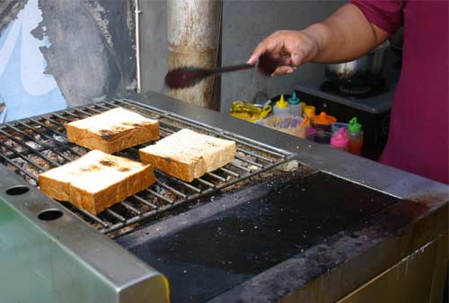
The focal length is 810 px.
Q1. Estimate the real-world distance between the grilled toast slice seen at column 96, row 181 and the metal pot seen at column 359, row 68. Measure in m.
A1. 1.35 m

